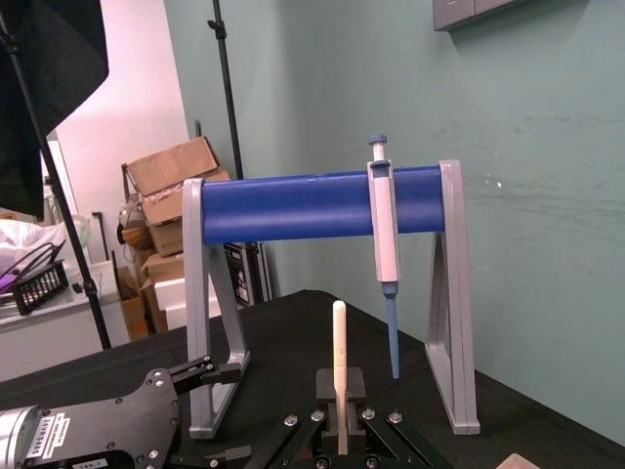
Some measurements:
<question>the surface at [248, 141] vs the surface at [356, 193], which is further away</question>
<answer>the surface at [248, 141]</answer>
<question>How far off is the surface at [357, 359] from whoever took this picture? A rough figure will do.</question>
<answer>22 in</answer>
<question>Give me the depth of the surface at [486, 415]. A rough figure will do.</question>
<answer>16 in</answer>
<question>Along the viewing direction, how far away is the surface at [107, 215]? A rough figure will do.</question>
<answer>92 in</answer>
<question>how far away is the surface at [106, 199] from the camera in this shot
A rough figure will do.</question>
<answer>91 in</answer>
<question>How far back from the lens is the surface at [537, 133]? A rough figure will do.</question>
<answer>25 in</answer>
